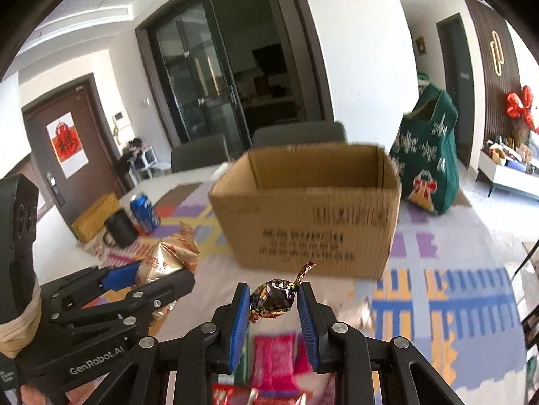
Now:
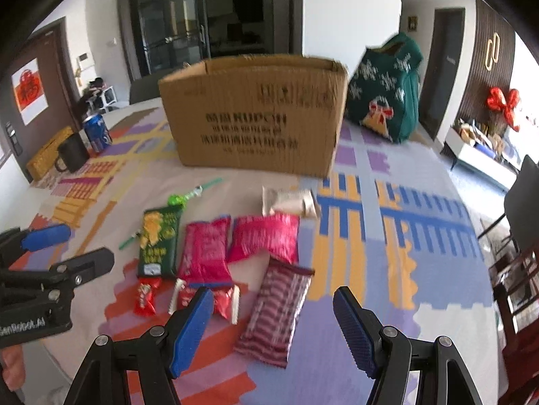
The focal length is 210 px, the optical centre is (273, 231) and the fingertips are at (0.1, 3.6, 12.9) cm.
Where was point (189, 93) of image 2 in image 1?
[243, 211]
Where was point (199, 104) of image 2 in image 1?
[255, 221]
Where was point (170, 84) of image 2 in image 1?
[222, 200]
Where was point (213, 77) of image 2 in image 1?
[267, 197]
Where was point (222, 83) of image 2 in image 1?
[277, 204]
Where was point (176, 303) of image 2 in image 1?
out of view
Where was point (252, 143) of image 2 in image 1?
[310, 256]
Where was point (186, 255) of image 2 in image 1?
[257, 368]
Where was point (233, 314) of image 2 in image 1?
out of view
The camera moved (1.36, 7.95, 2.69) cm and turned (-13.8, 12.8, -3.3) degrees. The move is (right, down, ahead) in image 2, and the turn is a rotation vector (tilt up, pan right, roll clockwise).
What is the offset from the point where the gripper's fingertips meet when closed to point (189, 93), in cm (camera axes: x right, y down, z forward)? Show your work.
In image 1: (243, 211)
Lens distortion: too large to triangulate
Estimated depth ≈ 19.8 cm
Right of the camera ≈ -10.1 cm
Down from the camera ≈ -16.7 cm
Offset = (right, down, depth) − fingertips = (-10.1, -16.7, 19.8) − (0.1, 3.6, 12.9) = (-10.2, -20.3, 6.9) cm
Would the fingertips close on that exact spot? no
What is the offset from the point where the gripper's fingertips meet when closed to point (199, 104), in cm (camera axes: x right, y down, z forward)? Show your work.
In image 1: (255, 221)
Lens distortion: too large to triangulate
Estimated depth ≈ 21.0 cm
Right of the camera ≈ -9.0 cm
Down from the camera ≈ -15.6 cm
Offset = (right, down, depth) − fingertips = (-9.0, -15.6, 21.0) − (0.1, 3.6, 12.9) = (-9.1, -19.2, 8.1) cm
Would the fingertips close on that exact spot? no
